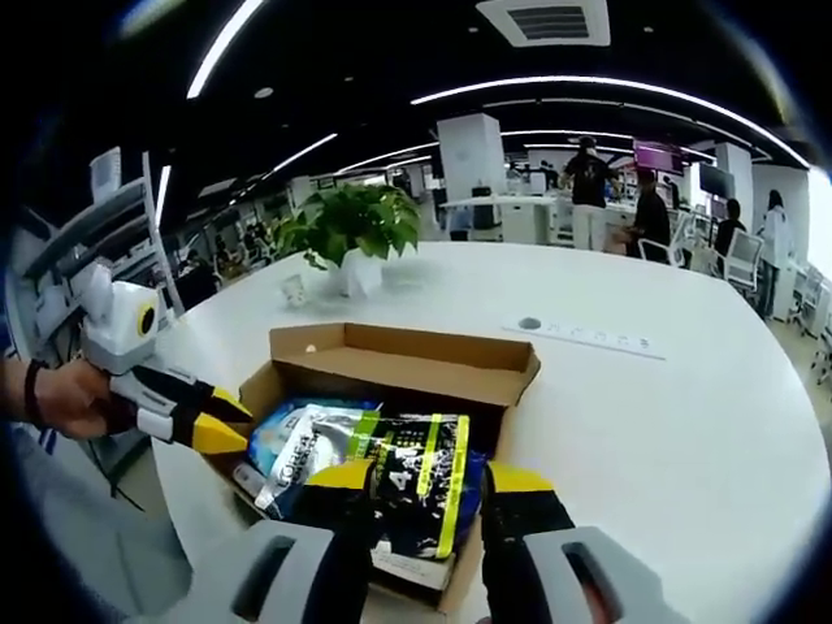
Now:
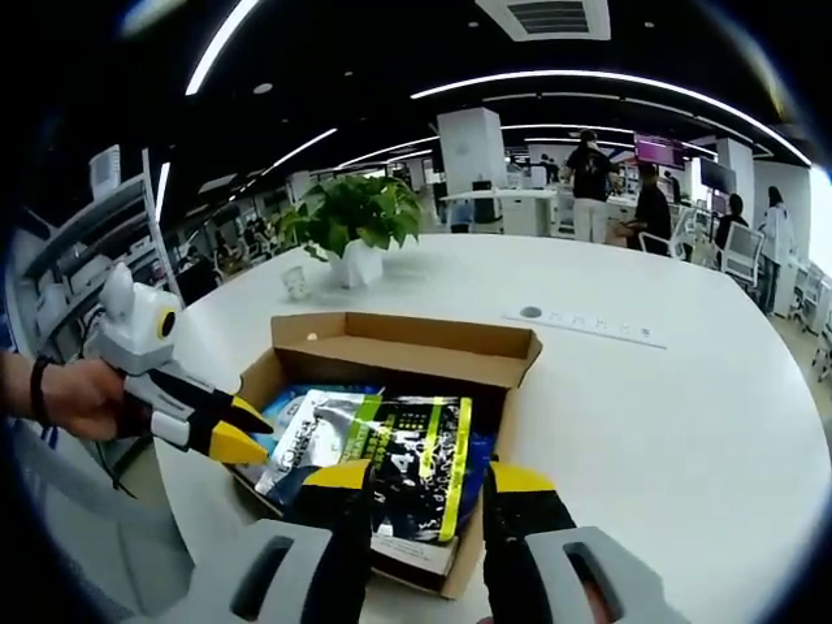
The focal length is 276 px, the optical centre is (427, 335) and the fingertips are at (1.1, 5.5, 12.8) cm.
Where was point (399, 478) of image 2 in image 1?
[397, 496]
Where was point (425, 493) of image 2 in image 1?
[423, 510]
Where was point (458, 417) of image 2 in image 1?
[455, 435]
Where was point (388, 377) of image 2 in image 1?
[386, 393]
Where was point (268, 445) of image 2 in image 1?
[267, 458]
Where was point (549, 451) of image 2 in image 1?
[546, 466]
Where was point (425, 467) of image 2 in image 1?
[423, 484]
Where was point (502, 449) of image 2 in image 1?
[500, 462]
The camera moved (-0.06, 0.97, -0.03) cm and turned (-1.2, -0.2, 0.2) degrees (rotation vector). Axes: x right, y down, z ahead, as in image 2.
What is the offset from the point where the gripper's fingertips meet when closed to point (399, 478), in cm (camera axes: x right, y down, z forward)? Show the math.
Match in image 1: (397, 496)
Lens distortion: too large to triangulate
Depth by eye: about 16.6 cm
Right of the camera: about -1.8 cm
Down from the camera: about 9.6 cm
From the fingertips = (right, down, depth) - fingertips = (-1.8, 9.6, 16.6) - (1.1, 5.5, 12.8) = (-2.9, 4.1, 3.8) cm
Between the fingers? no
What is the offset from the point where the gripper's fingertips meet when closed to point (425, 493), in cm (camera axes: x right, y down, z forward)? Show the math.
Match in image 1: (423, 510)
Lens distortion: too large to triangulate
Depth by eye: about 15.4 cm
Right of the camera: about -0.1 cm
Down from the camera: about 10.0 cm
From the fingertips = (right, down, depth) - fingertips = (-0.1, 10.0, 15.4) - (1.1, 5.5, 12.8) = (-1.2, 4.5, 2.6) cm
Between the fingers? no
